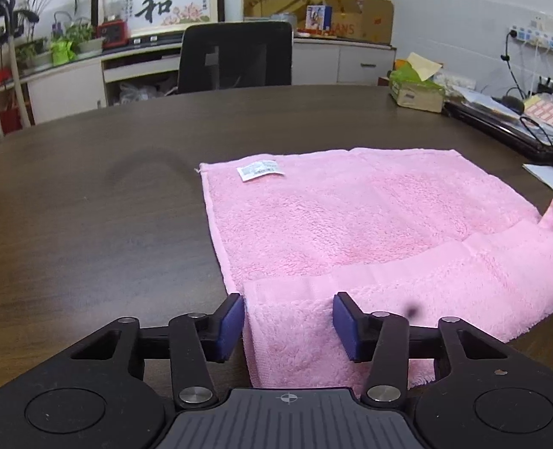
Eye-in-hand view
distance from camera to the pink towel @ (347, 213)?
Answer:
Its depth is about 24.2 centimeters.
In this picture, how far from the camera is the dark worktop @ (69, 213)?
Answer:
Its depth is about 24.7 centimeters.
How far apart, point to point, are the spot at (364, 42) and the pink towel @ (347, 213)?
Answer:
Straight line: 184.7 centimeters.
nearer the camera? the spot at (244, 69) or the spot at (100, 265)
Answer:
That would be the spot at (100, 265).
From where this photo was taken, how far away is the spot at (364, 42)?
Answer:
It's about 165.1 centimeters away.
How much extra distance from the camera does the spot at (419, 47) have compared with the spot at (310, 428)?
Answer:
146.2 centimeters, approximately.
